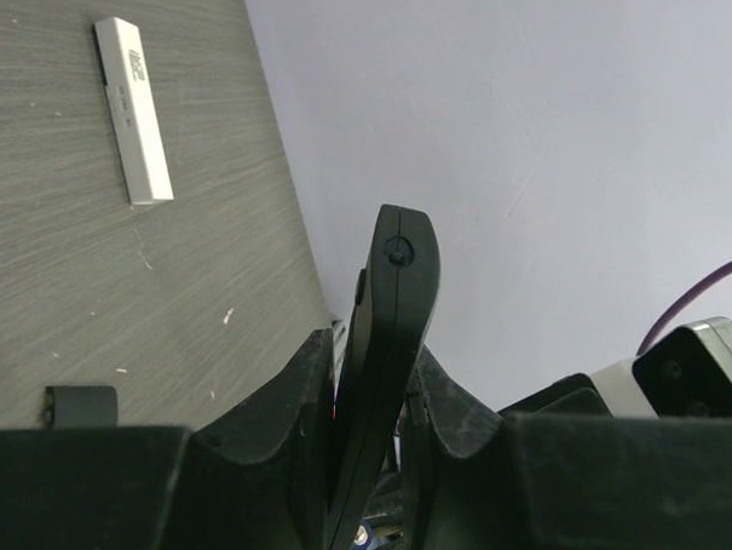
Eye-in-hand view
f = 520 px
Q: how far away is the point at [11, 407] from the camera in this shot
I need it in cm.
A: Approx. 31.8 centimeters.
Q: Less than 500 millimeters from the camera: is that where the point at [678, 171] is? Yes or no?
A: No.
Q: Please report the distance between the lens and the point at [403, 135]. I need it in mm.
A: Approx. 775 millimeters.
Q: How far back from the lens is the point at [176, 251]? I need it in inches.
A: Approx. 19.6 inches.
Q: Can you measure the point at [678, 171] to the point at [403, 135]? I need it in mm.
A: Approx. 393 millimeters.
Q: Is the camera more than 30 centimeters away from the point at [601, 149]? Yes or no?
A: Yes.
